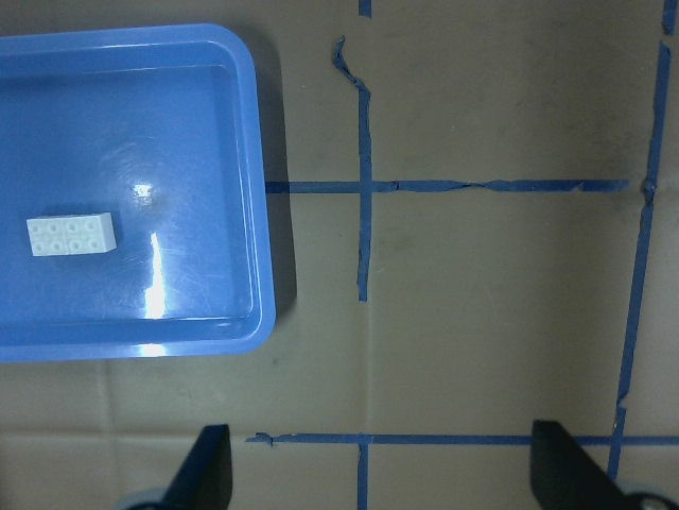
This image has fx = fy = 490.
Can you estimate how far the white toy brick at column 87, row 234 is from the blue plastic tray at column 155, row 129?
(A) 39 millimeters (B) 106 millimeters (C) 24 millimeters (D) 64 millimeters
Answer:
B
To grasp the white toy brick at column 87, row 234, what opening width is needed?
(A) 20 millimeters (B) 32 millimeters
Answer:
B
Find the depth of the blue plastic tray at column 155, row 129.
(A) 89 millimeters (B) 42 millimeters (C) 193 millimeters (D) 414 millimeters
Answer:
D
